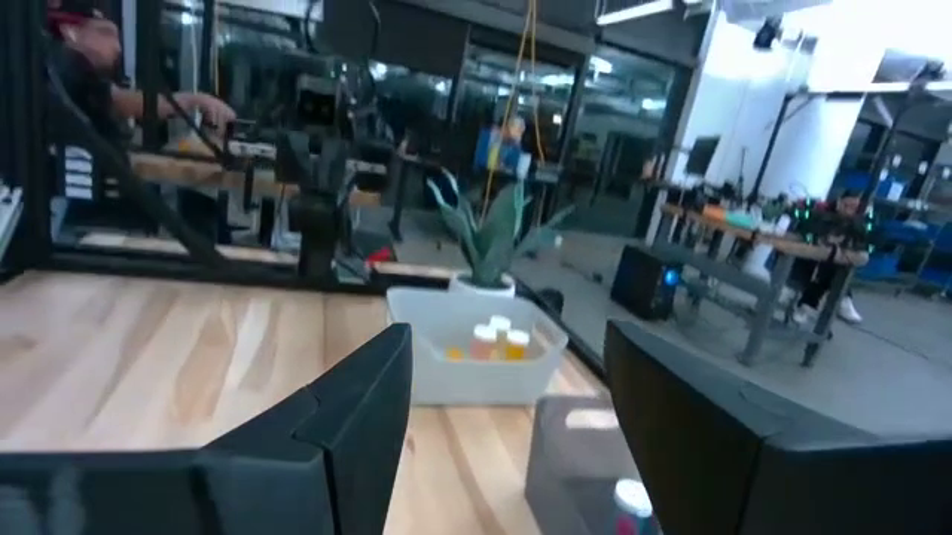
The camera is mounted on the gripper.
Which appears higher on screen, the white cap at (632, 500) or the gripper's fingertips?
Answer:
the gripper's fingertips
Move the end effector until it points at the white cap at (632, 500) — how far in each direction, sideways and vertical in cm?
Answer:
9.6 cm to the right / 20.6 cm down
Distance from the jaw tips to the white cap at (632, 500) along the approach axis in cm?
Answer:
15.2 cm
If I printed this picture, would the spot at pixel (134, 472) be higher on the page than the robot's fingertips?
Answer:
no
